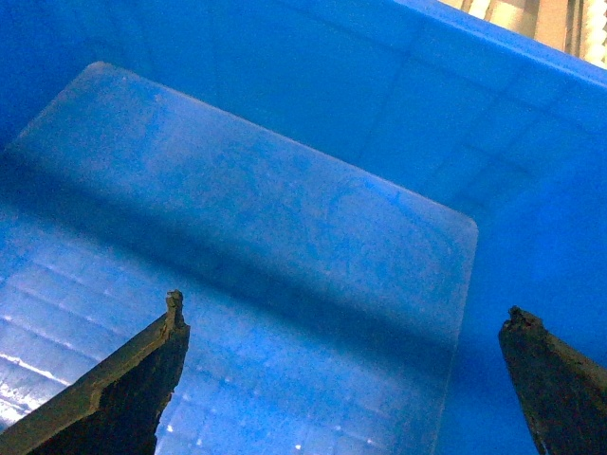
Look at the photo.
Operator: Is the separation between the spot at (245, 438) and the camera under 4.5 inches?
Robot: No.
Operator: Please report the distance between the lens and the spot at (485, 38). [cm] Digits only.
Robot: 21.0
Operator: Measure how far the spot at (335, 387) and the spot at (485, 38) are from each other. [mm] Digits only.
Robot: 241
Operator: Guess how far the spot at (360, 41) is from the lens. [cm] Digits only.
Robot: 23.7
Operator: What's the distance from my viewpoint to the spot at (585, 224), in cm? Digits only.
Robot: 21.4
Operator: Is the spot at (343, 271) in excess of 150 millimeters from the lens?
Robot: Yes.
